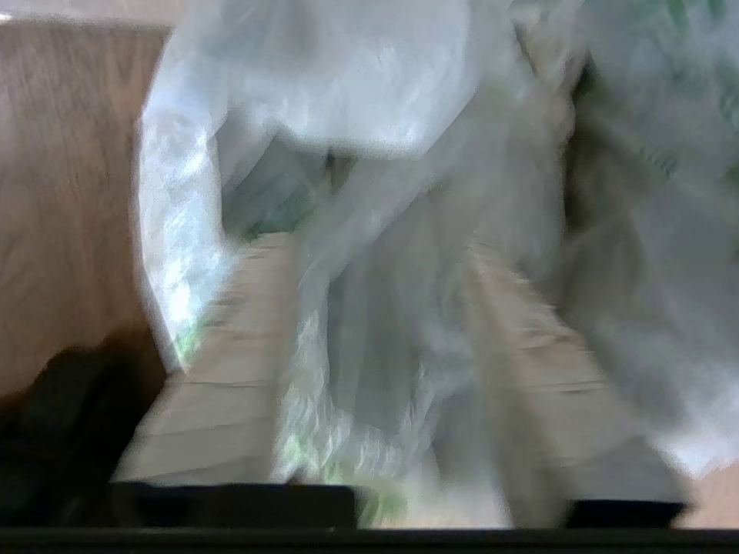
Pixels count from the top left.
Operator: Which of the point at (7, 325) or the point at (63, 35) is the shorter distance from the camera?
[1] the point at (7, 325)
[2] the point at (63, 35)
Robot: 2
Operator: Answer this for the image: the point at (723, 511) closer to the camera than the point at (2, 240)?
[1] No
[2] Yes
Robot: 1
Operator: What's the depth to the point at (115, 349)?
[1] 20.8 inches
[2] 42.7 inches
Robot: 1
